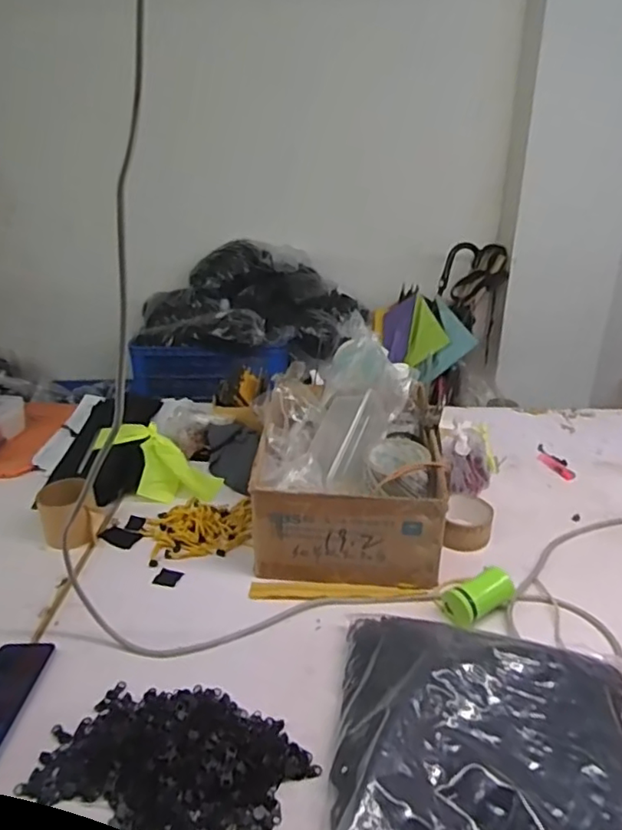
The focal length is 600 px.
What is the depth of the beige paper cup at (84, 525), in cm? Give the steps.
Endpoints: (70, 478), (70, 549)
Actual span ≈ 10.8 cm
Span in the image = 549 - 478 = 71 px
Distance from the camera = focal length · actual span / span in the image = 600 · 10.8 / 71 = 91.3 cm
